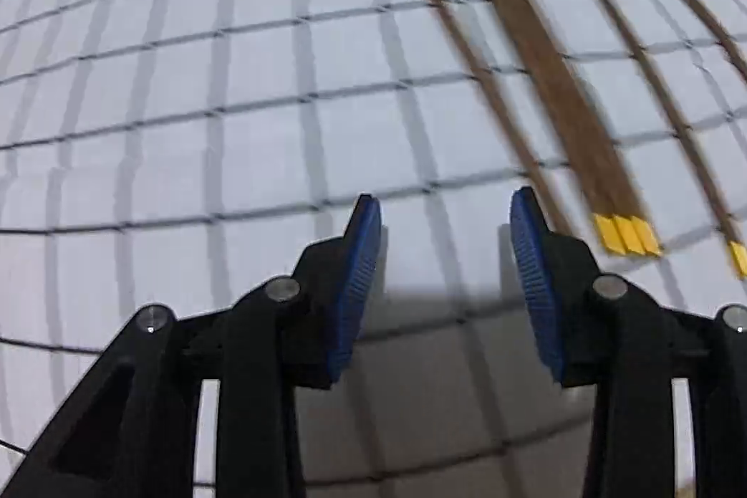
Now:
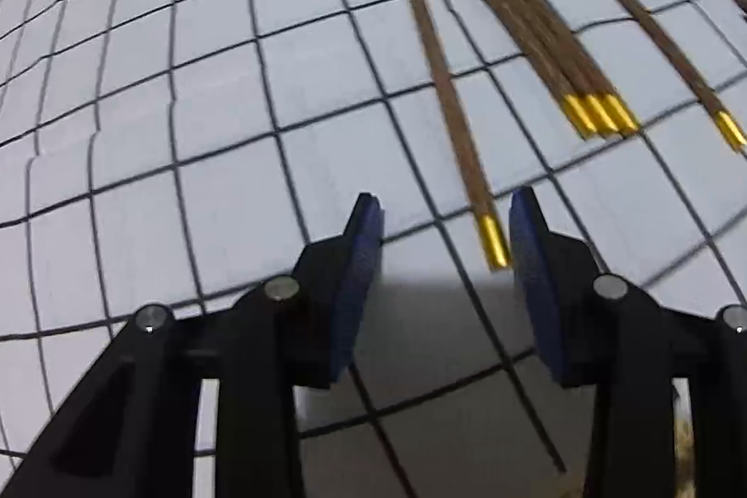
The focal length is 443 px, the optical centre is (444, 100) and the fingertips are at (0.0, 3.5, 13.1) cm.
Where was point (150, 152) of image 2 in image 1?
[183, 197]
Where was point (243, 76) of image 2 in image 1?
[287, 135]
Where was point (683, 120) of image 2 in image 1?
[701, 248]
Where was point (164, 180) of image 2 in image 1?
[197, 233]
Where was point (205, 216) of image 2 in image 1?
[239, 279]
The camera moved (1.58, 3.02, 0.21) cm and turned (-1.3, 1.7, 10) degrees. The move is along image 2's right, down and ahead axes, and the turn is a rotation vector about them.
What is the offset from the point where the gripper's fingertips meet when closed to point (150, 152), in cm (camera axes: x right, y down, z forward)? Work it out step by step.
In image 1: (183, 197)
Lens distortion: too large to triangulate
Estimated depth ≈ 13.7 cm
Right of the camera ≈ -10.9 cm
Down from the camera ≈ 2.0 cm
Offset = (right, down, depth) - fingertips = (-10.9, 2.0, 13.7) - (0.0, 3.5, 13.1) = (-10.9, -1.5, 0.6) cm
Would the fingertips close on that exact spot? no
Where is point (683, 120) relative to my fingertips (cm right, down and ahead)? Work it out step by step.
In image 1: (701, 248)
Lens distortion: too large to triangulate
Estimated depth ≈ 15.3 cm
Right of the camera ≈ 9.3 cm
Down from the camera ≈ 0.8 cm
Offset = (right, down, depth) - fingertips = (9.3, 0.8, 15.3) - (0.0, 3.5, 13.1) = (9.3, -2.7, 2.2) cm
Would the fingertips close on that exact spot? no
